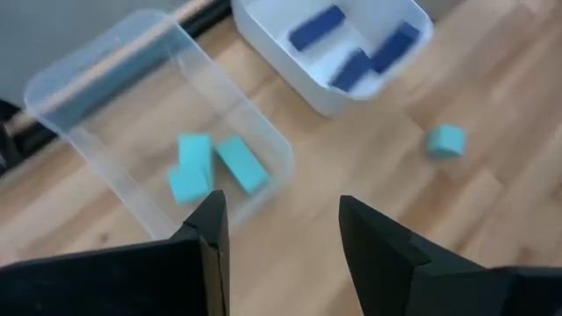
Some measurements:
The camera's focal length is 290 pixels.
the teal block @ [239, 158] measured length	2.3 in
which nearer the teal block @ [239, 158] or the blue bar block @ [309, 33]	the teal block
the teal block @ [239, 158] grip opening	1.1 in
